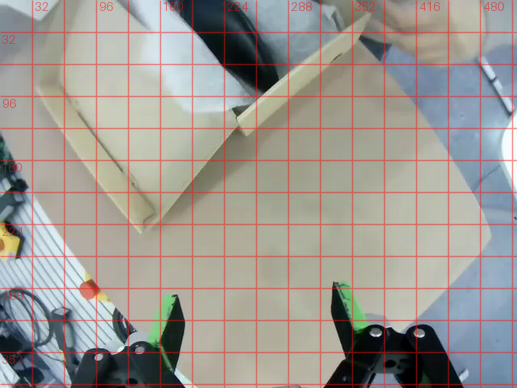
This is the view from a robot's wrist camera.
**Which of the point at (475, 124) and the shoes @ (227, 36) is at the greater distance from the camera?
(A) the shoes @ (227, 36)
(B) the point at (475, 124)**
B

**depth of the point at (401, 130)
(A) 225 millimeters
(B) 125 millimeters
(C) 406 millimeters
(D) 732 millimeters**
C

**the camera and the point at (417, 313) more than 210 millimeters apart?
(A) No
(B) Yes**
B

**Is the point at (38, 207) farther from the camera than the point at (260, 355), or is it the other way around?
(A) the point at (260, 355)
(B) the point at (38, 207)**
B

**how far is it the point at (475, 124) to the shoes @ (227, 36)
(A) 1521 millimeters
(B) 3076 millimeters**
A

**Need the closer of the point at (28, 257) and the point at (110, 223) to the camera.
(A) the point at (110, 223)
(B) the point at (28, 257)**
A

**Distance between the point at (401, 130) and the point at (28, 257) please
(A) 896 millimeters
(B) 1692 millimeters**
A

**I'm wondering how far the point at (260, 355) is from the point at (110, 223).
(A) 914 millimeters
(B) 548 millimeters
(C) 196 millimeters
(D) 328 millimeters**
D

